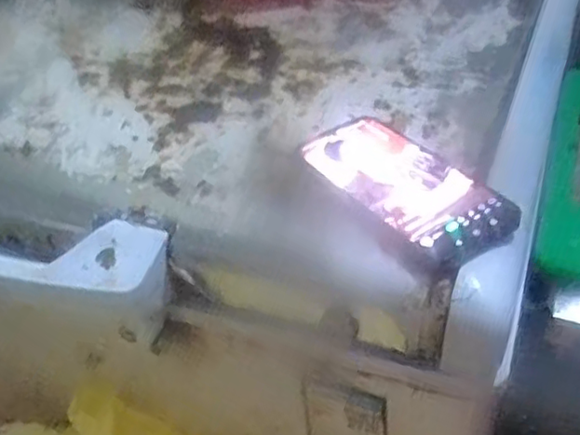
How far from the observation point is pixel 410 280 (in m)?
0.376

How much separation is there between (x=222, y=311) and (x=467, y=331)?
171 mm

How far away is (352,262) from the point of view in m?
0.389

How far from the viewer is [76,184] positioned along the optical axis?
1.562ft

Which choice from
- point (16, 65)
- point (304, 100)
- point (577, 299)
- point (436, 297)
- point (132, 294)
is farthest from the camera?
point (16, 65)

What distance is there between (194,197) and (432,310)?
0.186m

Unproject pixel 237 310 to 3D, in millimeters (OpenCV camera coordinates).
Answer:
(-36, 64, 445)

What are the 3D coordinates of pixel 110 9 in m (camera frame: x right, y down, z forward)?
(-0.202, -0.234, 0.728)

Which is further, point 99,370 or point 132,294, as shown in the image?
point 99,370

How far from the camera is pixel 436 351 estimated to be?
382 millimetres

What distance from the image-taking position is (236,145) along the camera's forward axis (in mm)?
499

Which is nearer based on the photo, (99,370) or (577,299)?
(577,299)

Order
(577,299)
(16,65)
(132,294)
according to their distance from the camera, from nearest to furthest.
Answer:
(132,294) < (577,299) < (16,65)

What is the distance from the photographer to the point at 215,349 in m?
0.492

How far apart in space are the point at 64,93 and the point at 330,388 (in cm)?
35.4

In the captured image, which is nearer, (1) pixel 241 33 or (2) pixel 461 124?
(2) pixel 461 124

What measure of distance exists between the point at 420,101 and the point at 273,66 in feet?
0.504

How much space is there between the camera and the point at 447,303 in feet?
1.201

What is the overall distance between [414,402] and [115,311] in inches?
8.33

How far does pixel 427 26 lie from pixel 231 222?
32.2 centimetres

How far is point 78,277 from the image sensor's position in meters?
0.425

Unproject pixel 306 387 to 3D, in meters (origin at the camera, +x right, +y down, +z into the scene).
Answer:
(0.012, 0.126, 0.474)

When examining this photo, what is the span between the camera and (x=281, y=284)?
410 mm
